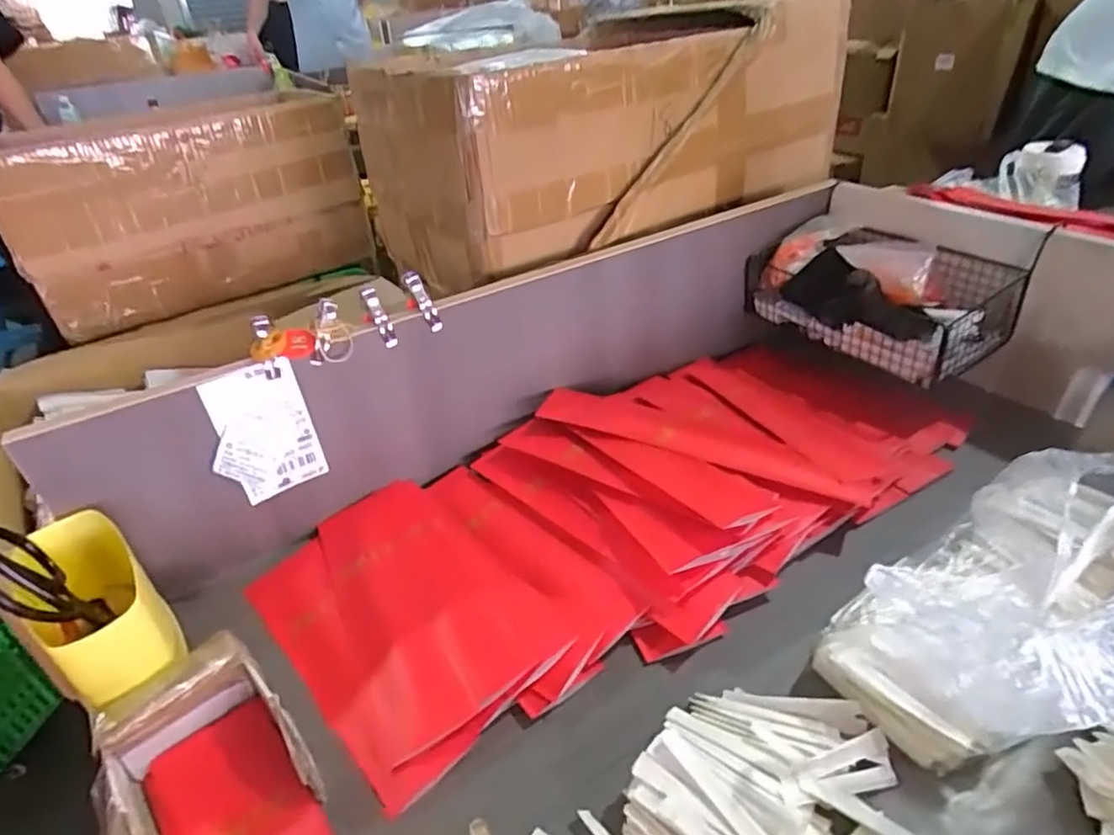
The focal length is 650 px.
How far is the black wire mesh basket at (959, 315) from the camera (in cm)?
78.0
